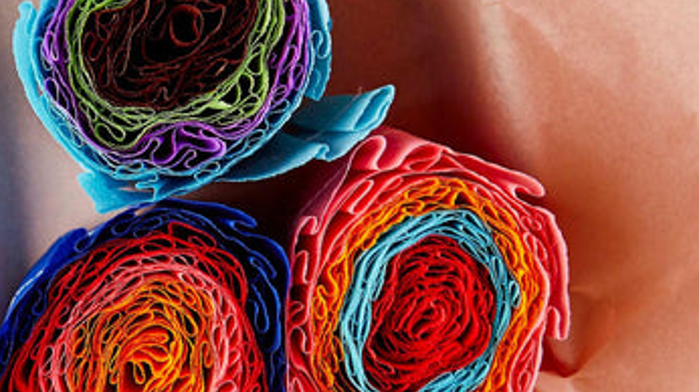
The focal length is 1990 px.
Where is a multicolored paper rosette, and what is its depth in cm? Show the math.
Location: (188, 49)
Edges: (15, 53), (390, 89)
Size in pixels = sqrt((390 - 15)^2 + (89 - 53)^2) = 377 px
True size: about 7.8 cm
Distance from the camera = focal length * true size / size in pixels = 1990 * 7.8 / 377 = 41.2 cm
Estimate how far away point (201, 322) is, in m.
0.42
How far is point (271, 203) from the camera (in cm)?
48.5
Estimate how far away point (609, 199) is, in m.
0.46
